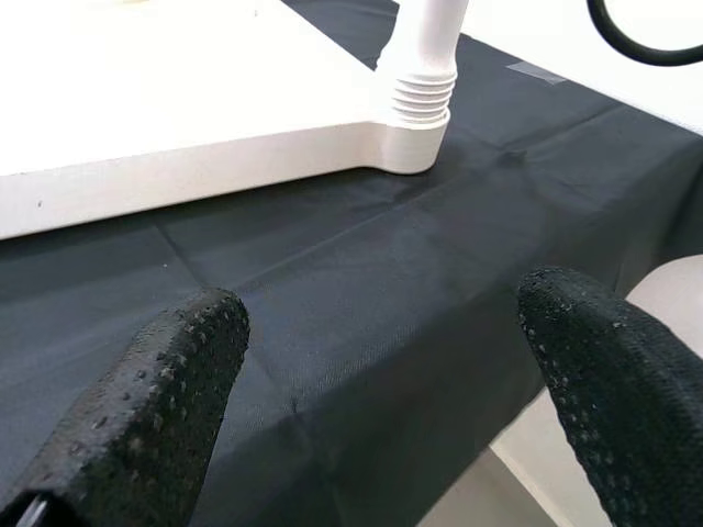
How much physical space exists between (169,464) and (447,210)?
0.242 m

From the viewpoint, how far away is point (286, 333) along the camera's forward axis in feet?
0.663

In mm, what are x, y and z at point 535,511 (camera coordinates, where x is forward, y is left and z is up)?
(729, -311, -422)

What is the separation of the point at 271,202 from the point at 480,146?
0.178 metres

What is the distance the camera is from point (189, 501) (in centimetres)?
7.4

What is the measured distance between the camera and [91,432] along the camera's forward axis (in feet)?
0.185

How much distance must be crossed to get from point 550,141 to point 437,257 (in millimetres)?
193

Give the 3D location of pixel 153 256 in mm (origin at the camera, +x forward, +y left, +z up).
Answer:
(230, 99, 0)

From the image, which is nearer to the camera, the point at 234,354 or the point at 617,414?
the point at 617,414

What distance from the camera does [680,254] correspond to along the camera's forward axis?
42.9 cm

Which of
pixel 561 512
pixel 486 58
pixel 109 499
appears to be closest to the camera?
pixel 109 499

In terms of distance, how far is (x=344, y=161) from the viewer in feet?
0.970

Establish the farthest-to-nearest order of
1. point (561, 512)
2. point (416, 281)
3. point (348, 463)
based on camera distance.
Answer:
point (561, 512) > point (416, 281) > point (348, 463)

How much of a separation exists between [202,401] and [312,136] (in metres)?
0.214

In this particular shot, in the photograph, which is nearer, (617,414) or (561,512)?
(617,414)

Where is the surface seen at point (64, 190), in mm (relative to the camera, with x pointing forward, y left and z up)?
(211, 133, 31)

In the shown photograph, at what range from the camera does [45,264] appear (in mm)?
217

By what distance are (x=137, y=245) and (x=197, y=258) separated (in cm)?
3.2

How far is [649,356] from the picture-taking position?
0.066 m

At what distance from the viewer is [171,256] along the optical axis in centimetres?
23.1

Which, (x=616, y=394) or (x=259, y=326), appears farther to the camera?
(x=259, y=326)

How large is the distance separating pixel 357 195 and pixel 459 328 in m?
0.110

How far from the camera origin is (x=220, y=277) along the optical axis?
0.224 metres
